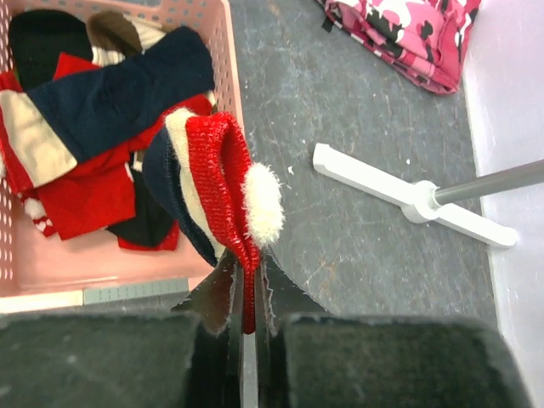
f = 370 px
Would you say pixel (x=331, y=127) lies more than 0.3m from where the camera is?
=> yes
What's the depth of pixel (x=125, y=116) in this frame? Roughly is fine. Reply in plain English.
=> The depth is 0.35m.
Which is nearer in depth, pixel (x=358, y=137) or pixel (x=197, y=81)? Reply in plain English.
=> That would be pixel (x=197, y=81).
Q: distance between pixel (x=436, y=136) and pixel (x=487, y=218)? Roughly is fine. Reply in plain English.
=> Close to 0.16m.
